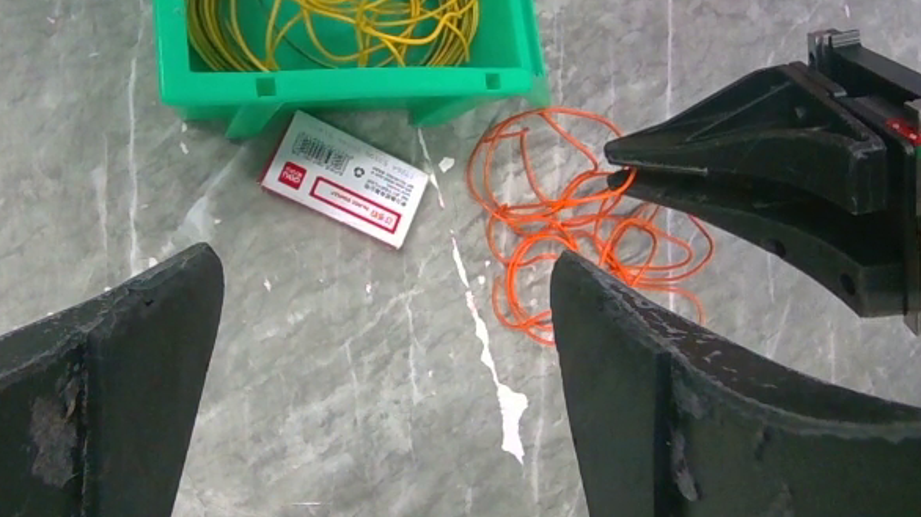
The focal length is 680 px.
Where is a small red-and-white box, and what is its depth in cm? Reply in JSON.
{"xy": [327, 173], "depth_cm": 30.3}
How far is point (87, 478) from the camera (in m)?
0.088
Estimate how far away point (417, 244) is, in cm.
33.1
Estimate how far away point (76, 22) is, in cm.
28.9
